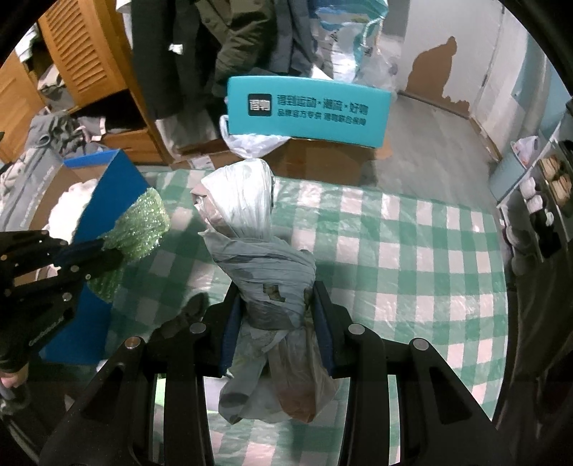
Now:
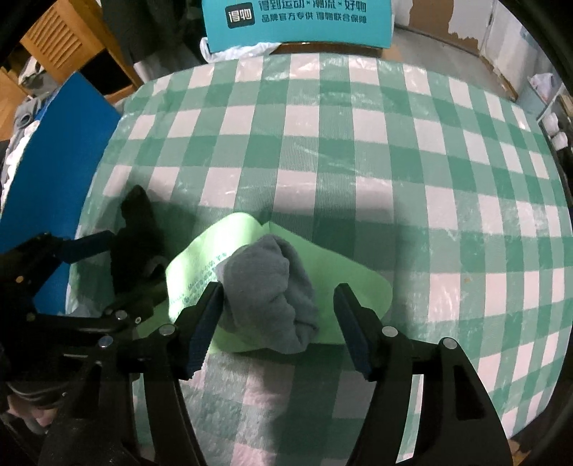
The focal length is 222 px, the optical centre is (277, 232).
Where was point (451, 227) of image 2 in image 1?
[390, 319]
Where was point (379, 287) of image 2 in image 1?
hidden
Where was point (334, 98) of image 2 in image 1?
[327, 226]
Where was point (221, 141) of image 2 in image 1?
hidden
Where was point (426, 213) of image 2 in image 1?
[374, 312]
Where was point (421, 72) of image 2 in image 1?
[396, 199]
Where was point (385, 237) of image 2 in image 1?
hidden
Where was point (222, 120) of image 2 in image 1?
hidden
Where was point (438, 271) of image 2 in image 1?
hidden
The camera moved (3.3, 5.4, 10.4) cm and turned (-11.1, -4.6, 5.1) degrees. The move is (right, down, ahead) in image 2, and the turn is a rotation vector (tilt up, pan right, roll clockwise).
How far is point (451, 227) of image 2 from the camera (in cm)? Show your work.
In image 1: (390, 319)
Lens distortion: too large to triangulate
Estimated depth ≈ 13.3 cm
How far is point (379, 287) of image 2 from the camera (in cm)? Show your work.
In image 1: hidden, so can't triangulate
Estimated depth ≈ 12.8 cm
